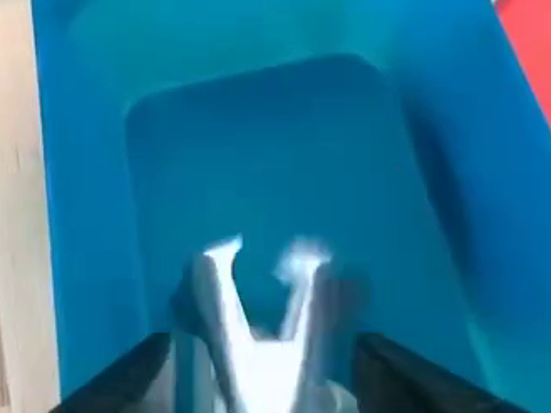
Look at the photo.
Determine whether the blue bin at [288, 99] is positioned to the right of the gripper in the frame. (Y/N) Y
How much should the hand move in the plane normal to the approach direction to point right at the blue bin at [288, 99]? right 0.016 meters and up 0.040 meters
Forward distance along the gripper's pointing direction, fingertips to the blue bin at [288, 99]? 0.131 meters
